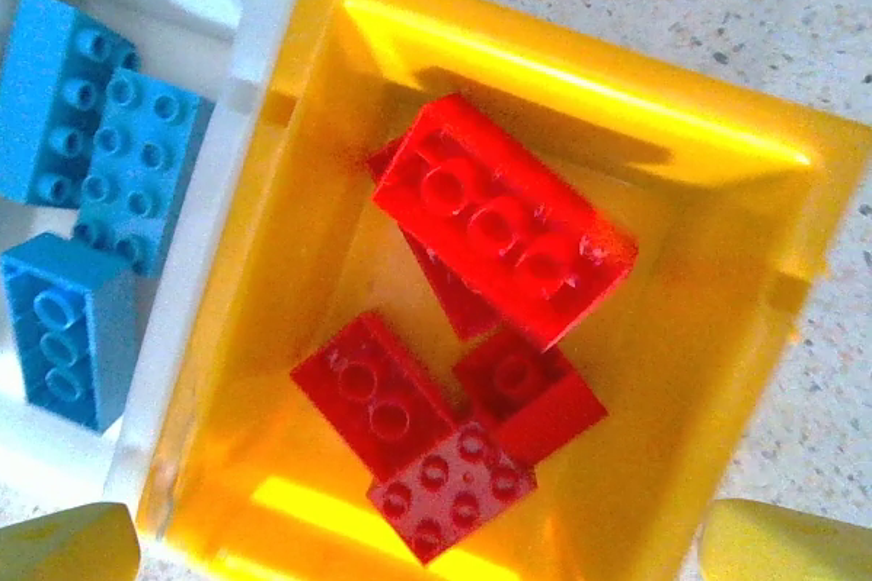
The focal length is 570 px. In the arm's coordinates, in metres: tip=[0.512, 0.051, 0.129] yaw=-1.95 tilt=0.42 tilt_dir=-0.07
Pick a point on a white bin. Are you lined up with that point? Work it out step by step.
White bin: at (191, 235)
Where the gripper would land: (452, 410)
Offset right in the image: about -0.055 m
Offset up in the image: about 0.051 m
Image right, in the arm's axes = (cos(yaw), sin(yaw)) = (cos(-1.95), sin(-1.95)) = (-0.370, -0.929)
Image up, in the arm's axes = (-sin(yaw), cos(yaw)) = (0.929, -0.370)
Move = offset right * image right + offset up * image up = -0.055 * (-0.370, -0.929) + 0.051 * (0.929, -0.370) = (0.068, 0.032) m
Target = tip + move = (0.512, 0.051) + (0.068, 0.032) = (0.580, 0.083) m
Distance to move = sqrt(0.068^2 + 0.032^2) = 0.075 m
Lined up (within 0.02 m)? 0.075 >= 0.02, so no
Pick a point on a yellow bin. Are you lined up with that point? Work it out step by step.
Yellow bin: at (552, 80)
Where the gripper would land: (452, 410)
Offset right in the image: about 0.025 m
Offset up in the image: about 0.083 m
Image right, in the arm's axes = (cos(yaw), sin(yaw)) = (cos(-1.95), sin(-1.95)) = (-0.370, -0.929)
Image up, in the arm's axes = (-sin(yaw), cos(yaw)) = (0.929, -0.370)
Move = offset right * image right + offset up * image up = 0.025 * (-0.370, -0.929) + 0.083 * (0.929, -0.370) = (0.068, -0.054) m
Target = tip + move = (0.512, 0.051) + (0.068, -0.054) = (0.580, -0.003) m
Distance to move = sqrt(0.068^2 + (-0.054)^2) = 0.087 m
Lined up (within 0.02 m)? 0.087 >= 0.02, so no
